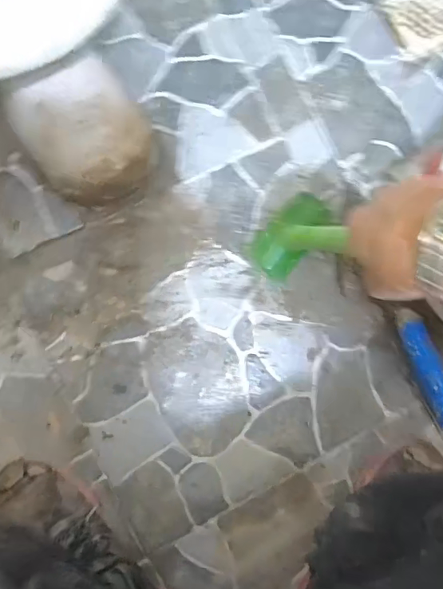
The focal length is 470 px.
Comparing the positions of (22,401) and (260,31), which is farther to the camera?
(260,31)

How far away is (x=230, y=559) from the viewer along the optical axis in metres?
0.57

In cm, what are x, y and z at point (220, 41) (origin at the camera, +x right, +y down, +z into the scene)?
(-0.1, -33.7, 63.9)

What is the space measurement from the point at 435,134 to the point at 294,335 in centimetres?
32.9

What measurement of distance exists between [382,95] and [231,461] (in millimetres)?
528

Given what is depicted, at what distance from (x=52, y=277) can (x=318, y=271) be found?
332 millimetres

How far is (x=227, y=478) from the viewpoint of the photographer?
1.903 feet

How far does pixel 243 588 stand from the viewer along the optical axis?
56.4cm

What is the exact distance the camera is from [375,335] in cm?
60.8

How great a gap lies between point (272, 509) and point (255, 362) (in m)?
0.18

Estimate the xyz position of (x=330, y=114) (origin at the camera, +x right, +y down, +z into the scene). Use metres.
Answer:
(0.146, -0.242, 0.637)

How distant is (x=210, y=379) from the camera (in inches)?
23.27

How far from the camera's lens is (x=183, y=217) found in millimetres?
615

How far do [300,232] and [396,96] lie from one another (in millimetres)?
257

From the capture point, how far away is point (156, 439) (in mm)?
579

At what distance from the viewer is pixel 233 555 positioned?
568mm

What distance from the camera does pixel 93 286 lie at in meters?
0.59

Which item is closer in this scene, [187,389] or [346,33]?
[187,389]

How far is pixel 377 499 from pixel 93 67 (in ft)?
1.64

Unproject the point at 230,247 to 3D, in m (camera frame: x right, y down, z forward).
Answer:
(0.012, -0.061, 0.614)
